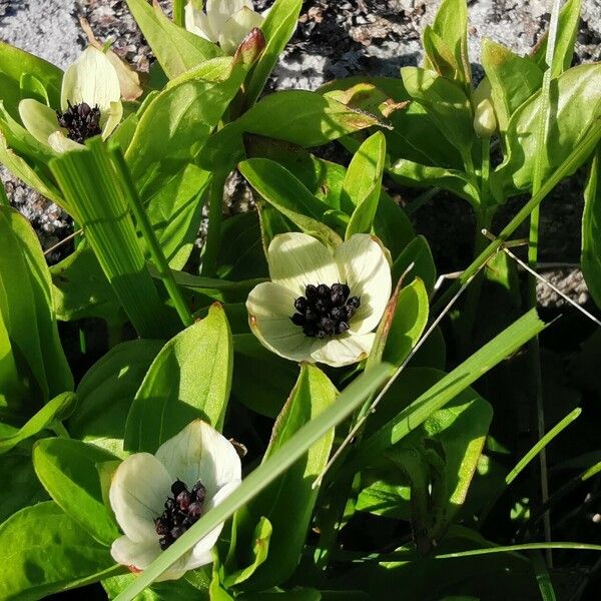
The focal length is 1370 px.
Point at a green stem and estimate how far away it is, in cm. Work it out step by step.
Pixel: (479, 247)
Endpoints: (465, 356), (489, 139)
Span in pixels = sqrt((489 - 465)^2 + (356 - 139)^2) = 218 px
Physical span: about 3.1 cm
Distance = focal length * physical span / span in pixels = 1370 * 3.1 / 218 = 19.5 cm
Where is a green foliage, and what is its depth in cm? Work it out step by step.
Pixel: (292, 480)
Endpoints: (266, 588), (317, 368)
Span in pixels = sqrt((317 - 266)^2 + (588 - 368)^2) = 226 px
Physical span: about 2.5 cm
Distance = focal length * physical span / span in pixels = 1370 * 2.5 / 226 = 15.2 cm
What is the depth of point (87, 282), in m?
0.18
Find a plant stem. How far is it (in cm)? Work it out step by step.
Pixel: (152, 239)
Endpoints: (112, 149), (186, 326)
Span in pixels = sqrt((186 - 112)^2 + (326 - 149)^2) = 192 px
Physical span: about 2.2 cm
Distance = focal length * physical span / span in pixels = 1370 * 2.2 / 192 = 15.7 cm
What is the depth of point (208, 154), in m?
0.18
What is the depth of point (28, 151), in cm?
17.4
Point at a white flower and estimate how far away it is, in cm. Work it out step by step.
Pixel: (155, 490)
Endpoints: (123, 564), (217, 432)
Span in pixels = sqrt((217 - 123)^2 + (564 - 432)^2) = 162 px
Physical span: about 1.8 cm
Distance = focal length * physical span / span in pixels = 1370 * 1.8 / 162 = 15.2 cm
